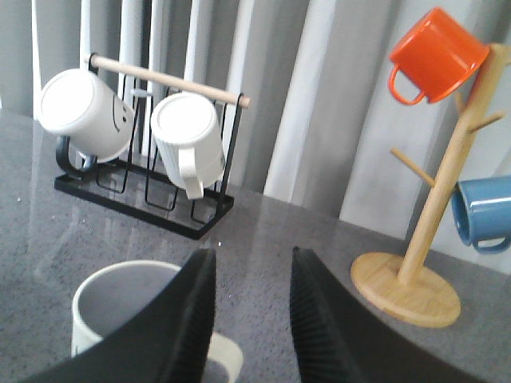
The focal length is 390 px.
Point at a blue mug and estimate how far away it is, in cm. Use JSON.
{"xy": [480, 201], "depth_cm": 41.6}
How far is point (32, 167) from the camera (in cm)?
58.2
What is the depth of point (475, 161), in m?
0.56
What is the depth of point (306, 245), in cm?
54.4
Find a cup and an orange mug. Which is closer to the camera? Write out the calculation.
Cup: pixel (185, 128), depth ≈ 46.5 cm
Orange mug: pixel (437, 55), depth ≈ 38.9 cm
Compare the depths: 38.9 < 46.5
Closer: orange mug
